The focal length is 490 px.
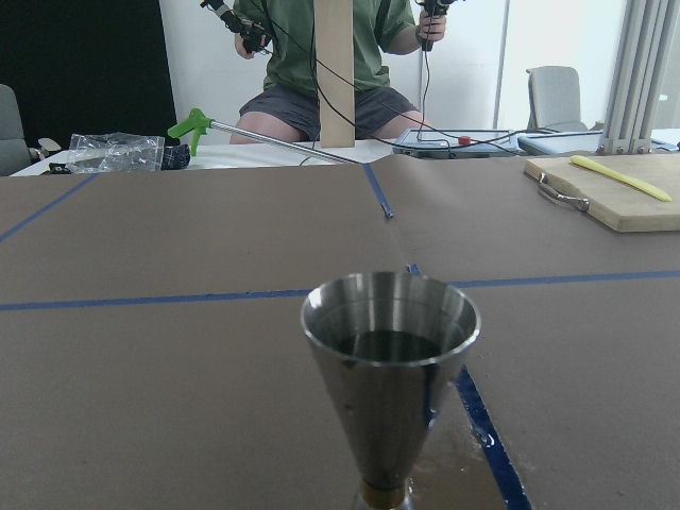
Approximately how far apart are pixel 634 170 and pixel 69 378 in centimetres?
64.6

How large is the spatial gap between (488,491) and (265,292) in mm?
225

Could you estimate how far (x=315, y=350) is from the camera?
122mm

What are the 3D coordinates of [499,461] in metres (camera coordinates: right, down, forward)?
(0.075, 0.095, 0.231)

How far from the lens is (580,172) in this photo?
61.5 cm

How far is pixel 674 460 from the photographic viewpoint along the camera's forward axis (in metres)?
0.228

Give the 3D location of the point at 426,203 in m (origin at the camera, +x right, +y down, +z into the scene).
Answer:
(0.100, -0.063, 0.573)

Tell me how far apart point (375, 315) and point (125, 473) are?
16.0 centimetres

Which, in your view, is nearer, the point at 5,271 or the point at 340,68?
the point at 5,271

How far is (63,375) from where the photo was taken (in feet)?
0.985

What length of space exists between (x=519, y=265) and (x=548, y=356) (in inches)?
5.18

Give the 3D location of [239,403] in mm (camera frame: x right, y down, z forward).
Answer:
(-56, 80, 273)

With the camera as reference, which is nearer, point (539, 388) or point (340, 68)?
point (539, 388)

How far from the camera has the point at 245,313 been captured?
0.359 meters

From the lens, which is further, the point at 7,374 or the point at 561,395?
the point at 7,374

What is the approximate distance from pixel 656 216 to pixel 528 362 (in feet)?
0.910

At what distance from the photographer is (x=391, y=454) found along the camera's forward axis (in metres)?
0.135

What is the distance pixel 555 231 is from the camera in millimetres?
485

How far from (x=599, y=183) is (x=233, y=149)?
3.316 feet

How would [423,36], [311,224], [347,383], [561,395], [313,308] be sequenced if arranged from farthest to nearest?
[423,36]
[311,224]
[561,395]
[313,308]
[347,383]

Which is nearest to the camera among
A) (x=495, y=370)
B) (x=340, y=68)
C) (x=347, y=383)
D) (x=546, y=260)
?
(x=347, y=383)

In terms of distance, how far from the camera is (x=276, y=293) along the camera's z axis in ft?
1.266

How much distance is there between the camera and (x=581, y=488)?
217 mm
